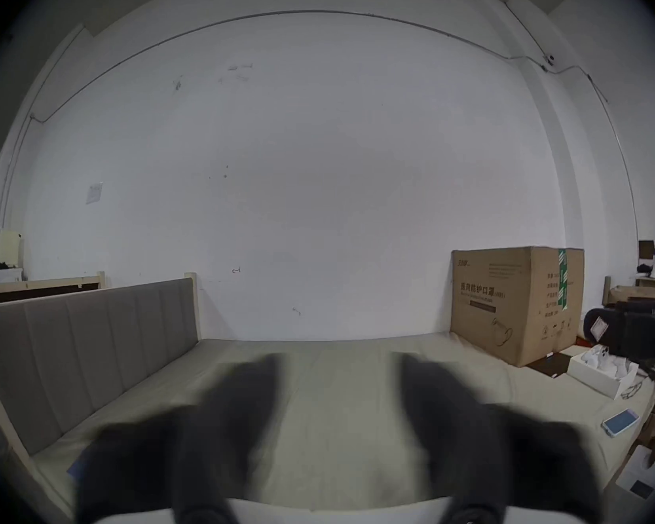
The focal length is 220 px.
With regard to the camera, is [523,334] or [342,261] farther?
[342,261]

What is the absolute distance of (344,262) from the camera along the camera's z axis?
3.938 ft

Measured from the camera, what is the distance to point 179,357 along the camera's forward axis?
33.90 inches

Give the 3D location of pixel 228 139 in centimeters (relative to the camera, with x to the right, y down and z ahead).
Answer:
(-61.0, -74.9, 117.0)

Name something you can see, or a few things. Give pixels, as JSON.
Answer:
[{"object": "phone", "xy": [619, 422]}, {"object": "blue garment", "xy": [74, 468]}]

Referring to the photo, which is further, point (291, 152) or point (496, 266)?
point (291, 152)

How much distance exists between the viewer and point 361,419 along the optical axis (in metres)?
0.51

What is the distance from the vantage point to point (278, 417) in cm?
52.2

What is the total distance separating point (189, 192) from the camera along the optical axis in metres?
1.16

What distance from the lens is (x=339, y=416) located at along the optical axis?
0.53 metres

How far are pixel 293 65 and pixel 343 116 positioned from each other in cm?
59.8

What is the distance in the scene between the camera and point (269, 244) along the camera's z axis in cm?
118.6

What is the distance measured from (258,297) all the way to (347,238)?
58.1 cm

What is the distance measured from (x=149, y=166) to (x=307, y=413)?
5.609 ft

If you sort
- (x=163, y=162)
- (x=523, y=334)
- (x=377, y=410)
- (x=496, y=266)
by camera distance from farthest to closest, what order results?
(x=163, y=162) > (x=496, y=266) > (x=523, y=334) > (x=377, y=410)

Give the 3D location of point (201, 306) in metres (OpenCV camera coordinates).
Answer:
(-0.735, 0.255, 1.170)

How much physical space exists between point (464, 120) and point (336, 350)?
1.73m

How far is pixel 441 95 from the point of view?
1203 millimetres
